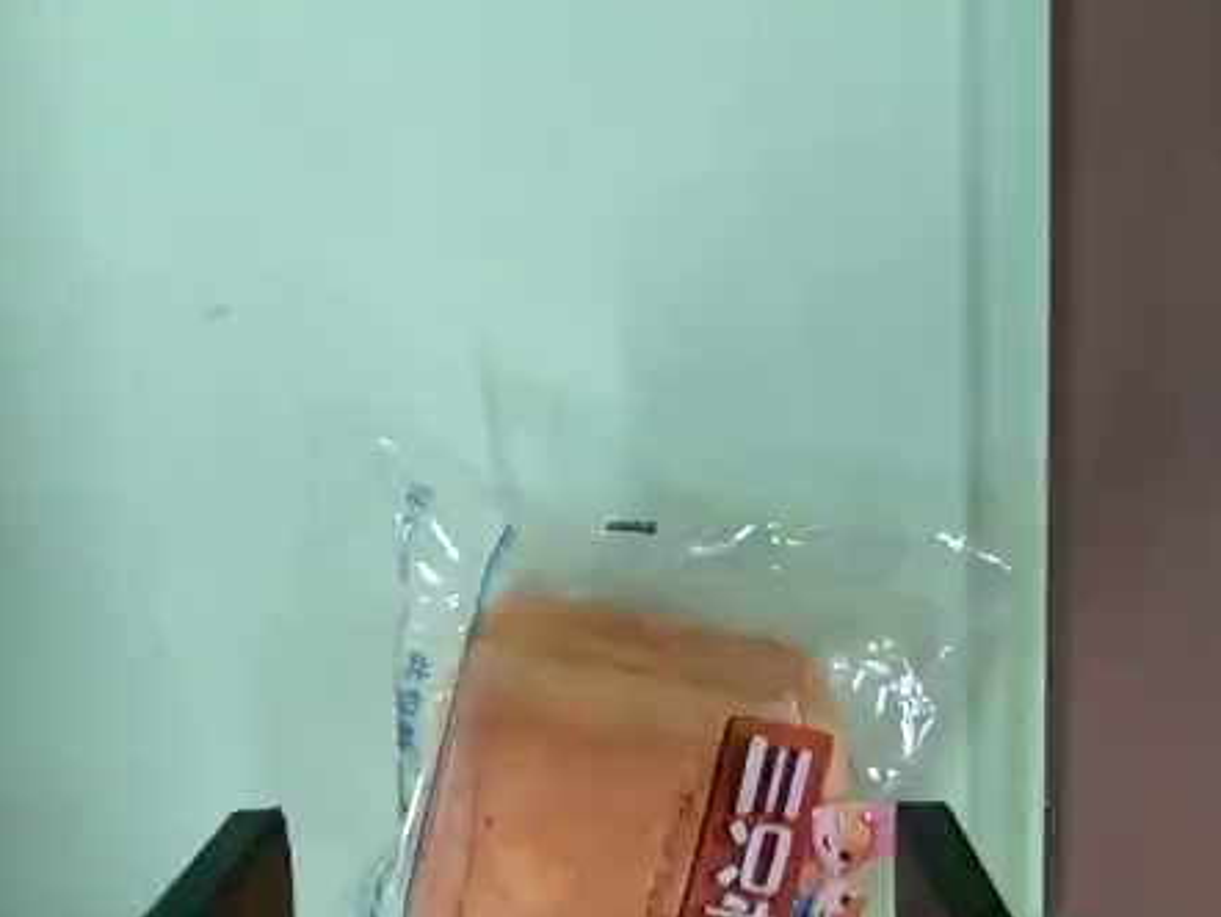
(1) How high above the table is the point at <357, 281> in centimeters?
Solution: roughly 0.0 centimetres
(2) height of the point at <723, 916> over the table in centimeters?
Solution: roughly 3.6 centimetres
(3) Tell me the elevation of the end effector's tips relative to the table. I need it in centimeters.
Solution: roughly 7.3 centimetres
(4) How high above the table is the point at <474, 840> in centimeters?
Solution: roughly 3.3 centimetres
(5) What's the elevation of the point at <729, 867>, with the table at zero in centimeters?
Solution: roughly 3.6 centimetres
